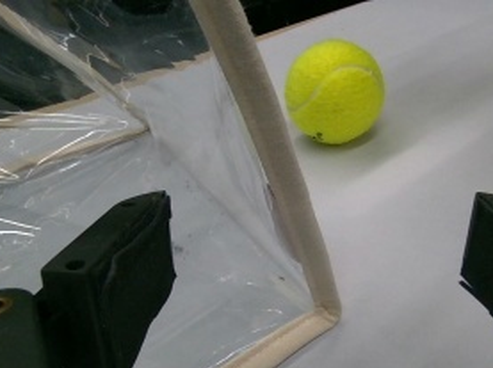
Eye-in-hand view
**What is the depth value of the tennis ball at (335, 79)?**
23.2 centimetres

**Hey, how wide's the tennis ball at (335, 79)?**
6.3 centimetres

